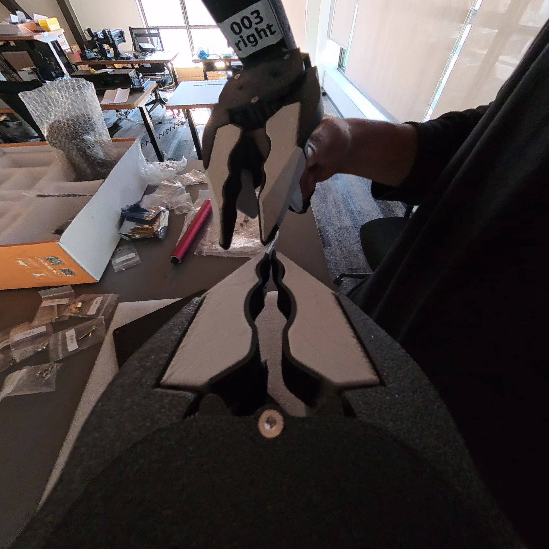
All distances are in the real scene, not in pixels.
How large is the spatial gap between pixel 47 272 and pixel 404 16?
3.36 metres

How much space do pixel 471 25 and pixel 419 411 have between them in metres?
2.56

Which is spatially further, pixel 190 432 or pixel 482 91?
pixel 482 91

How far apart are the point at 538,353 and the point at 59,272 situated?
497 mm

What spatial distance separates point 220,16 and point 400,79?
2.99 meters

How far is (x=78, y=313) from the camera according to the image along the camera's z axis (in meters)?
0.33

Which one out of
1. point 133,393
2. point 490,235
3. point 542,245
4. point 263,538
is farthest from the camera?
point 490,235

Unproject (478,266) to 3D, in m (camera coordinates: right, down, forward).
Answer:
(0.139, -0.005, 0.157)

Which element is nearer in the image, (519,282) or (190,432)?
(190,432)

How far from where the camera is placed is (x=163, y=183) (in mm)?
508

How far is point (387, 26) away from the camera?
238.9cm

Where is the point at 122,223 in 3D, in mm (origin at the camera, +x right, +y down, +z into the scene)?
(-284, -96, 429)

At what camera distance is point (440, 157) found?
0.25 m

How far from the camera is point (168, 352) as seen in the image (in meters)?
0.07

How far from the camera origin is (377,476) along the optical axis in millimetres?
44

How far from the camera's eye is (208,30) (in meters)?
4.55

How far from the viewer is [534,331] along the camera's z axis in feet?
0.40
